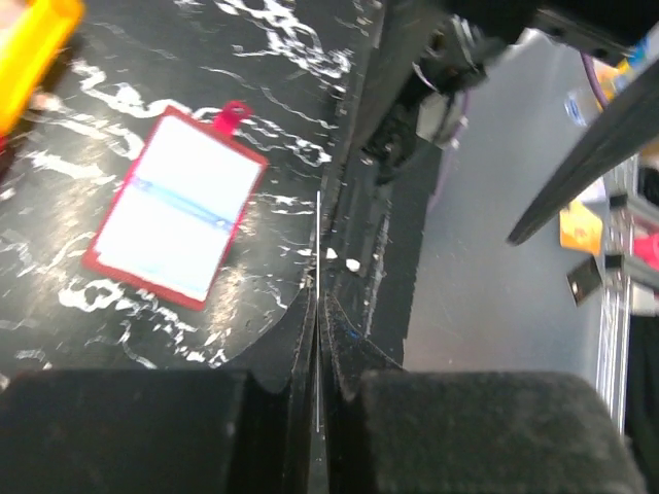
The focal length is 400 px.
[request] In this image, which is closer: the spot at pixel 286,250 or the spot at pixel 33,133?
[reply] spot at pixel 33,133
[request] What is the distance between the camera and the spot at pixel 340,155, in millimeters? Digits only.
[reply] 444
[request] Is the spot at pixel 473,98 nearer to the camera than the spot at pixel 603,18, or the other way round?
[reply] spot at pixel 603,18
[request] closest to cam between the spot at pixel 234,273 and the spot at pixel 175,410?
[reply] spot at pixel 175,410
